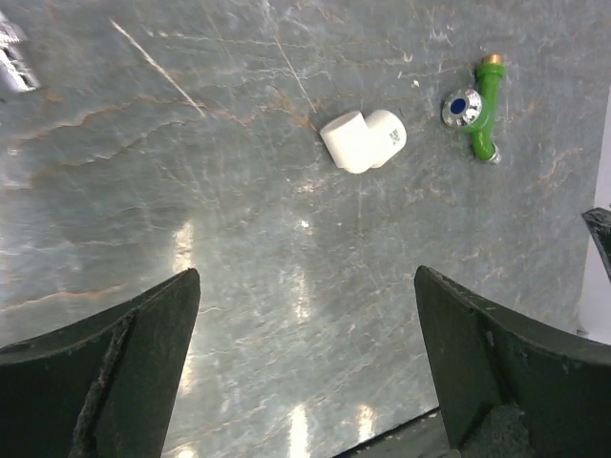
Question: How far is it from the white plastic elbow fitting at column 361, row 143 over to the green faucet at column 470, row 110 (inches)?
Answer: It's about 5.7 in.

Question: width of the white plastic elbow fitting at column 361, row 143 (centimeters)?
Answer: It's about 6.1 cm across.

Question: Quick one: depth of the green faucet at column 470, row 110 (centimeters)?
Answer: I'd estimate 34.8 cm.

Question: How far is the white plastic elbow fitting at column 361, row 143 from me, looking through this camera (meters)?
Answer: It's about 0.272 m away.

